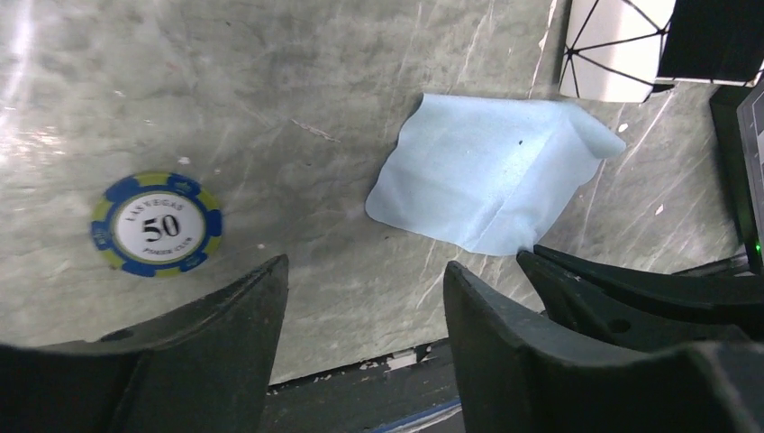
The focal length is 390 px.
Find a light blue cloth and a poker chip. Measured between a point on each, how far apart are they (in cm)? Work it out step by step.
Light blue cloth: pixel (492, 160), depth ≈ 19.2 cm
Poker chip: pixel (158, 216), depth ≈ 13.1 cm
Offset across the image ≈ 13.4 cm
Depth offset = 19.2 - 13.1 = 6.1 cm
Distance = √(offset across the image² + depth offset²) = √(13.4² + 6.1²) = 14.7 cm
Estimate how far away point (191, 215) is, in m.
0.136
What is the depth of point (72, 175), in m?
0.117
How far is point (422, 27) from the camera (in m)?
0.146
